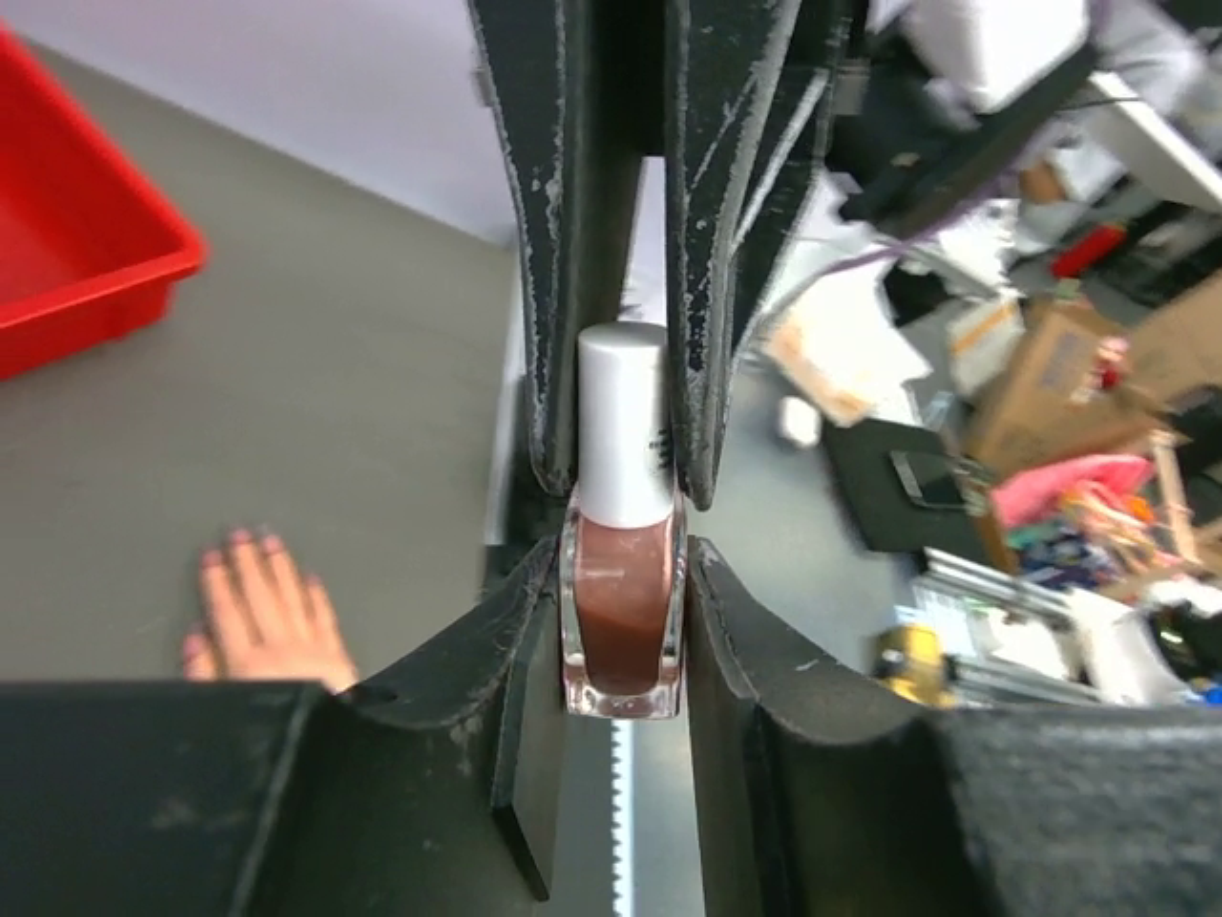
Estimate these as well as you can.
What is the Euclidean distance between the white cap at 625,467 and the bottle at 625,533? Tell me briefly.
I'd say 0.4 inches.
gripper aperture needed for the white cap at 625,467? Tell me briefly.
Looks like 0.5 inches.
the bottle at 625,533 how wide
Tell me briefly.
Probably around 0.7 inches.
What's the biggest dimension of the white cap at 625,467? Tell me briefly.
Around 1.3 inches, longest side.
